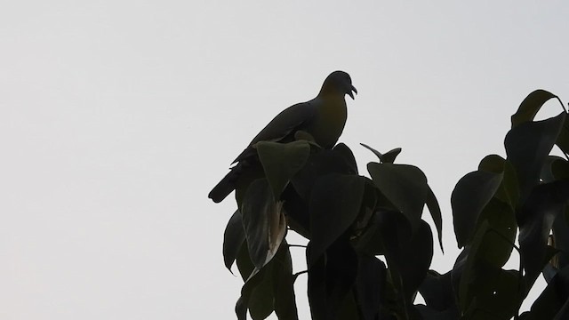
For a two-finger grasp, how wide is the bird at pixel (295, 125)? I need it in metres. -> 0.10 m
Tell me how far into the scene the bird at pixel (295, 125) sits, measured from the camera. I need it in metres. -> 2.21 m
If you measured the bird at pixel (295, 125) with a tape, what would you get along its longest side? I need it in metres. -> 0.32 m
